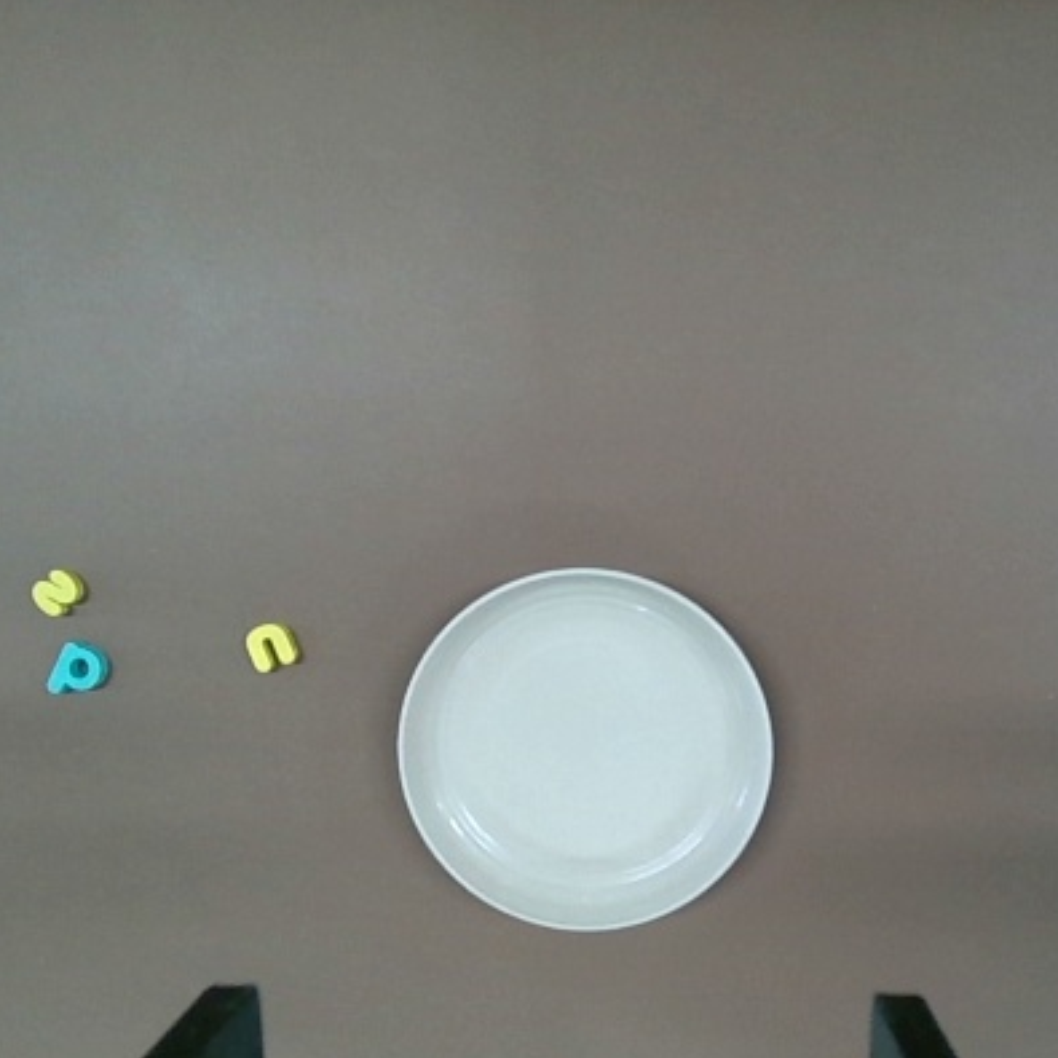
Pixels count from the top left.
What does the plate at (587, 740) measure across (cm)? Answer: 19.9
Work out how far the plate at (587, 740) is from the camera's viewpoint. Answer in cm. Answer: 56.7
